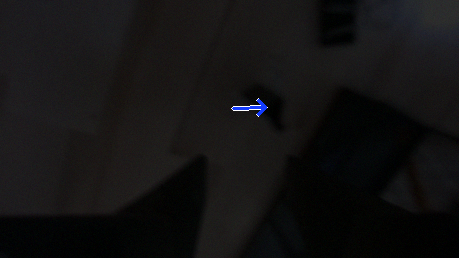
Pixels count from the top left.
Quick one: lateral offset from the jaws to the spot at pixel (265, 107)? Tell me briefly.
Around 0.9cm to the right.
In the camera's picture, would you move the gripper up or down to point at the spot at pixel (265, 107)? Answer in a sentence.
Move the hand up.
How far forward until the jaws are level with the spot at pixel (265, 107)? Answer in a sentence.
The spot at pixel (265, 107) is 2.6cm ahead.
